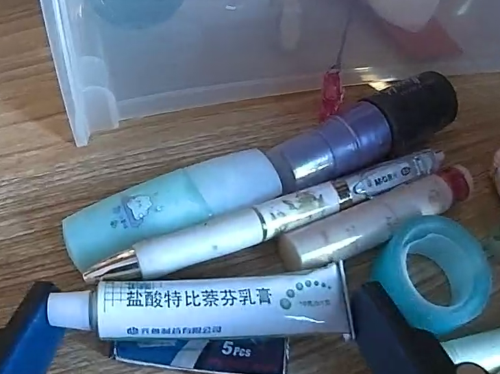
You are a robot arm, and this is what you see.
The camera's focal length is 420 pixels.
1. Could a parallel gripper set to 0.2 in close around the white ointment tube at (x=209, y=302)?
No
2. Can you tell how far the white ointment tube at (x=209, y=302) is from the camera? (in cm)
About 10.2 cm
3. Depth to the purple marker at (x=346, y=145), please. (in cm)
About 14.0 cm
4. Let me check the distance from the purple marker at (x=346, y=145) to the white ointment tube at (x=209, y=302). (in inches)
About 2.9 in
